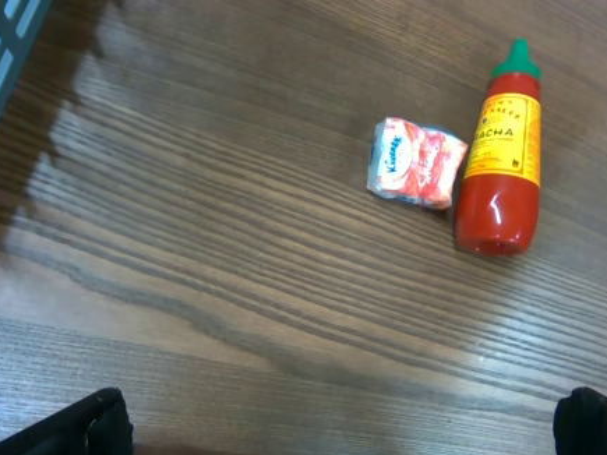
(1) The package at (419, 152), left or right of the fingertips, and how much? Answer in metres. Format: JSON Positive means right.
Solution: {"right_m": 0.052}
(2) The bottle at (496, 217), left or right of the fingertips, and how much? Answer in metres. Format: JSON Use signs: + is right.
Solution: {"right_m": 0.109}
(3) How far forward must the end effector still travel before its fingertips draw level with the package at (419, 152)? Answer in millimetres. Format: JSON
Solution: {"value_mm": 263}
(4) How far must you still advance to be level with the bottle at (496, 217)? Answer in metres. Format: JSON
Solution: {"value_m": 0.242}
